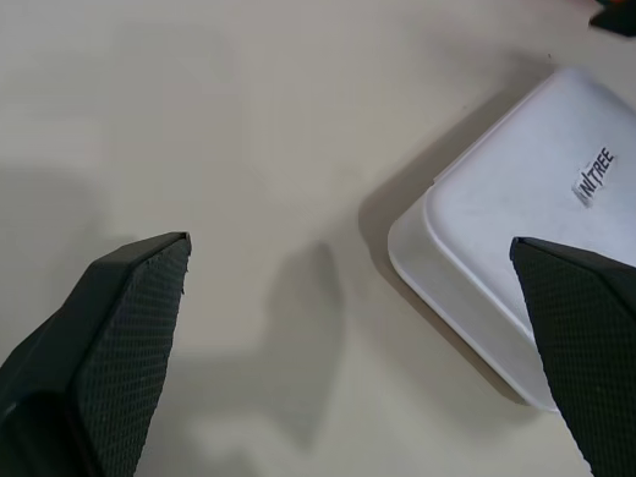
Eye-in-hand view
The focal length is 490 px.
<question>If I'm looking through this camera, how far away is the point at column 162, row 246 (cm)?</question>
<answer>From the lens, the point at column 162, row 246 is about 9 cm away.</answer>
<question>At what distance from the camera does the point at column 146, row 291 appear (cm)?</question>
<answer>Looking through the camera, the point at column 146, row 291 is about 8 cm away.</answer>
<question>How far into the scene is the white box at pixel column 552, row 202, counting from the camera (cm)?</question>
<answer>The white box at pixel column 552, row 202 lies at roughly 17 cm from the camera.</answer>
